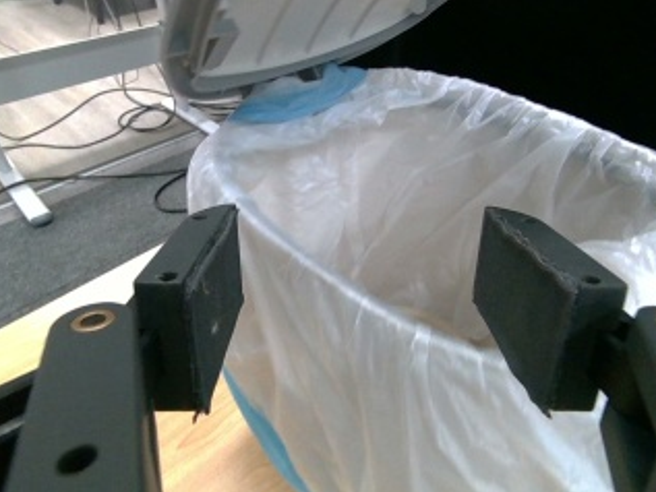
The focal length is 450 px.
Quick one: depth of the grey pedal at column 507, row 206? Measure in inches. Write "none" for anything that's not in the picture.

none

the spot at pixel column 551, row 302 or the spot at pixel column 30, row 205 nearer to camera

The spot at pixel column 551, row 302.

